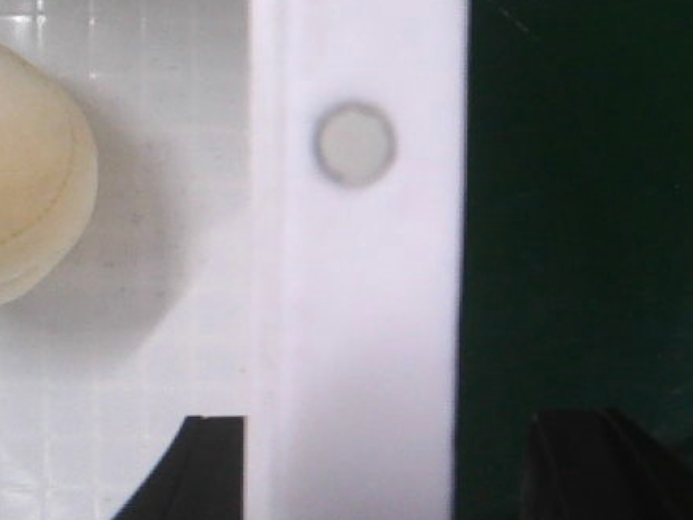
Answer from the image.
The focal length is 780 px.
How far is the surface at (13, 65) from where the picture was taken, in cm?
23.7 cm
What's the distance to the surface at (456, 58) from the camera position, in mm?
62 mm
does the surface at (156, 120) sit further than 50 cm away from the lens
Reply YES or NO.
NO
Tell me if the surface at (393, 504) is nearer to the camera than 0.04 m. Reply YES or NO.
NO
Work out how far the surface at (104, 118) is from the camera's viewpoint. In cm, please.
28.0 cm
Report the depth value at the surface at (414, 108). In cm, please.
6.0 cm
